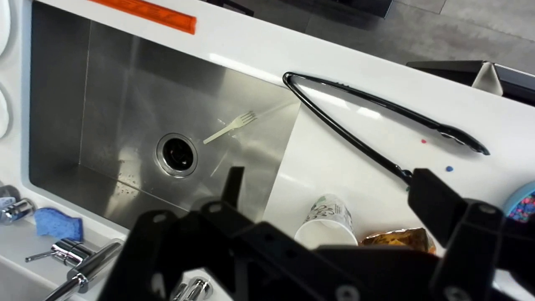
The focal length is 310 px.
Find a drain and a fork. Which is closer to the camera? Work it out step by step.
Drain: pixel (175, 149), depth ≈ 79.1 cm
Fork: pixel (248, 117), depth ≈ 70.5 cm
Comparison: 70.5 < 79.1
Closer: fork
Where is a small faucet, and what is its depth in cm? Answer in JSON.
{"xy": [93, 262], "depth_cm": 60.7}
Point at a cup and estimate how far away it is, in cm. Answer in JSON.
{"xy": [326, 229], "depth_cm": 41.8}
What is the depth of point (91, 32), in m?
0.76
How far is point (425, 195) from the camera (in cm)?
14.7
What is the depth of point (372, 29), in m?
1.25
